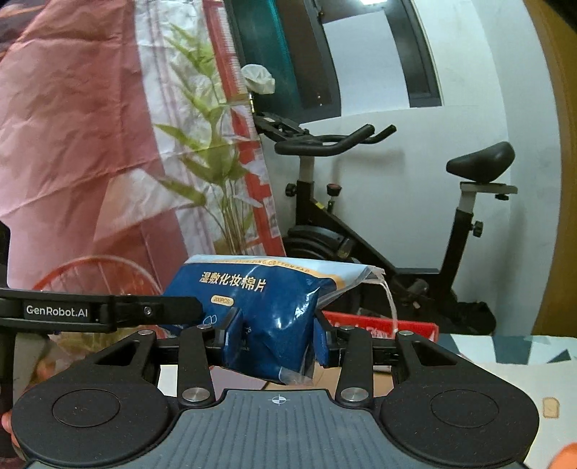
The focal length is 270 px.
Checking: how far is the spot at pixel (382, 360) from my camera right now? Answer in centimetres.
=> 8.4 centimetres
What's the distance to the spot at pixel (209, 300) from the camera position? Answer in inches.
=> 6.2 inches
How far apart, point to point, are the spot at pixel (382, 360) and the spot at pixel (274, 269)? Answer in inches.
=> 3.2 inches
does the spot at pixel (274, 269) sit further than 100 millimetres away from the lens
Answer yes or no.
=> yes
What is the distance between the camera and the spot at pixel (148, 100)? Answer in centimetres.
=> 52.7 centimetres
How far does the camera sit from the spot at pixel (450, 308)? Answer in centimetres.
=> 85.9 centimetres
